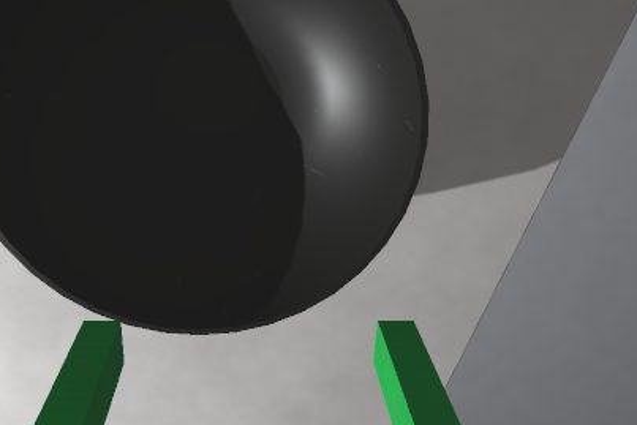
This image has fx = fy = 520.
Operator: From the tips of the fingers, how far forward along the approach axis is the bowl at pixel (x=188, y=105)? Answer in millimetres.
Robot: 138 mm
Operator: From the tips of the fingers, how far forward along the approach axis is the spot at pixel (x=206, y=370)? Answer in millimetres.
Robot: 145 mm
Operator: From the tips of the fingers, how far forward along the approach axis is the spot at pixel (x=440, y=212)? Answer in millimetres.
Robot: 143 mm
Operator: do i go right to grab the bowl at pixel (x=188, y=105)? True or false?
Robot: false
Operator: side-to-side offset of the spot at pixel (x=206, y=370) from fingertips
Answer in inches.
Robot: 1.1 in to the left
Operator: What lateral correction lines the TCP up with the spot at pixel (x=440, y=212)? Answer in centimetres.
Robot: 10.5 cm to the right
